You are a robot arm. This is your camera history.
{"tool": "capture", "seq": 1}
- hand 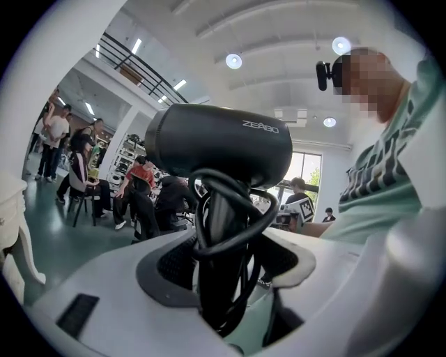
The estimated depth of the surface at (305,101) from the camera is 318 centimetres.
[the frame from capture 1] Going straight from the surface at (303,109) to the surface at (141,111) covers 557 centimetres.
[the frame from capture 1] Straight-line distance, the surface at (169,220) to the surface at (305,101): 590 centimetres.
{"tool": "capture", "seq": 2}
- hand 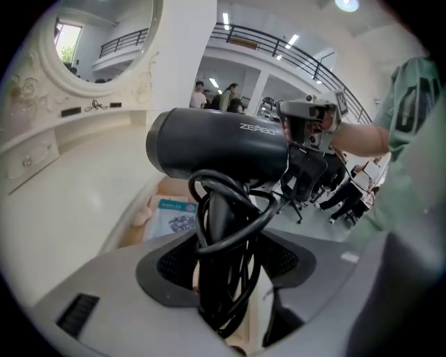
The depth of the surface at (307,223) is 138 centimetres.
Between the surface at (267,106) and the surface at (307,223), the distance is 286 centimetres.
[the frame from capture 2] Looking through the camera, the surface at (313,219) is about 151 centimetres away.
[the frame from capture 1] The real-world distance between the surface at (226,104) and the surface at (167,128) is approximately 613 centimetres.
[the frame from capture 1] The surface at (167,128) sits 8 centimetres from the camera.
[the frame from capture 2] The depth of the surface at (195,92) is 216 centimetres.
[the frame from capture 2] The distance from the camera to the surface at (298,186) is 111 centimetres.
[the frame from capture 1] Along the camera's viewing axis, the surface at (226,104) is 487 centimetres out.
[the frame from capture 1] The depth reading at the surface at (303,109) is 328 centimetres.
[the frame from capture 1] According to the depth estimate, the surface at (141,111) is 200 centimetres from the camera.
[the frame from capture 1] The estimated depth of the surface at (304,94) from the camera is 299 centimetres.
